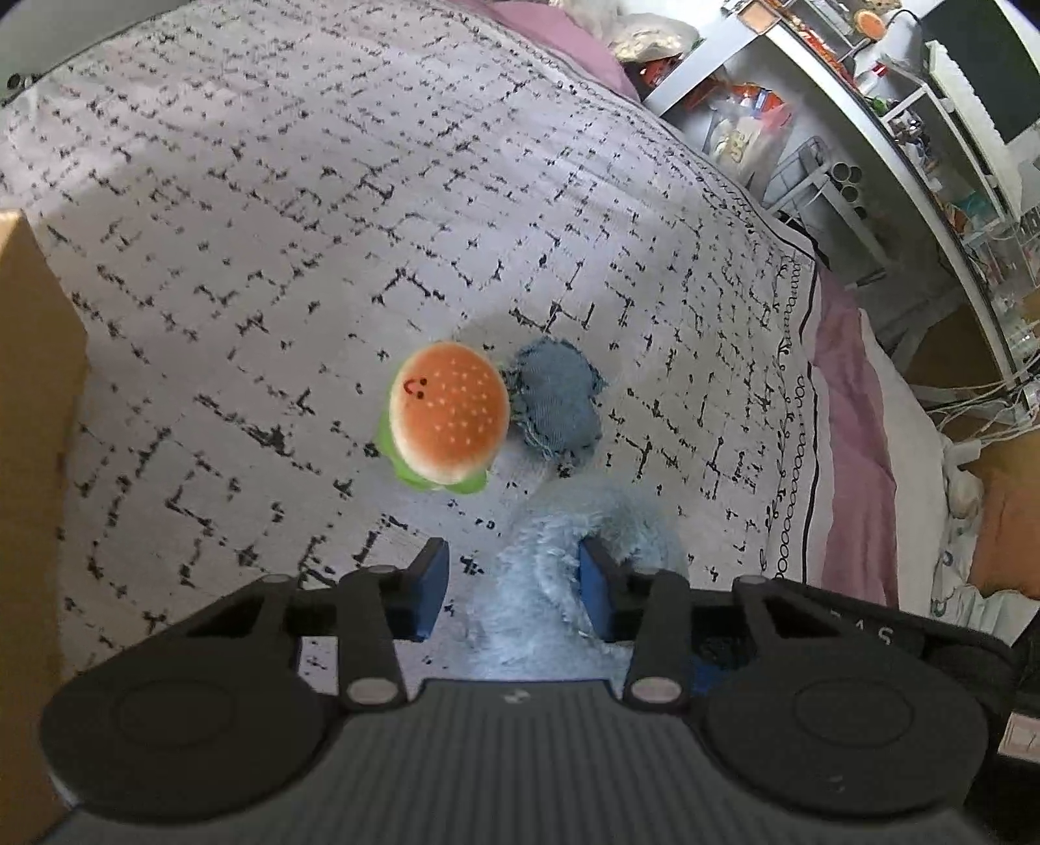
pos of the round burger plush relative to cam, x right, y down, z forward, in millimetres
[-25, -7, 182]
